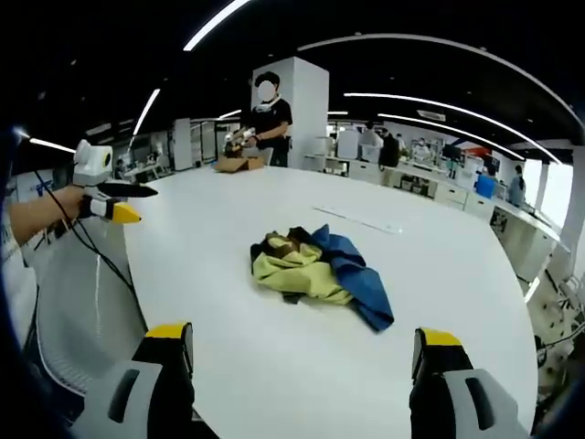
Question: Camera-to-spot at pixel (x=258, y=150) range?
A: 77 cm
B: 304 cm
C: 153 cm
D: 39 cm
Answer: C

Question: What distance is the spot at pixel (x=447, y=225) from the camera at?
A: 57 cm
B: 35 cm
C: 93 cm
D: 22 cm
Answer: A

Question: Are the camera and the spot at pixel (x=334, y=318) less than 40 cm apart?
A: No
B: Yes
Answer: B

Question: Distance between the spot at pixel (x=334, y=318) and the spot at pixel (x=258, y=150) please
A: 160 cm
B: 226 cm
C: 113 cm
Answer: A

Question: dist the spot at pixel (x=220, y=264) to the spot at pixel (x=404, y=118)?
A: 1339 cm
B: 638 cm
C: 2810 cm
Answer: B

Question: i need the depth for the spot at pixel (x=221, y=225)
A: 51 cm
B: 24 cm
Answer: A

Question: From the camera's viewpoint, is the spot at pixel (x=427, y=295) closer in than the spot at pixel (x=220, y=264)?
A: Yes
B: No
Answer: A

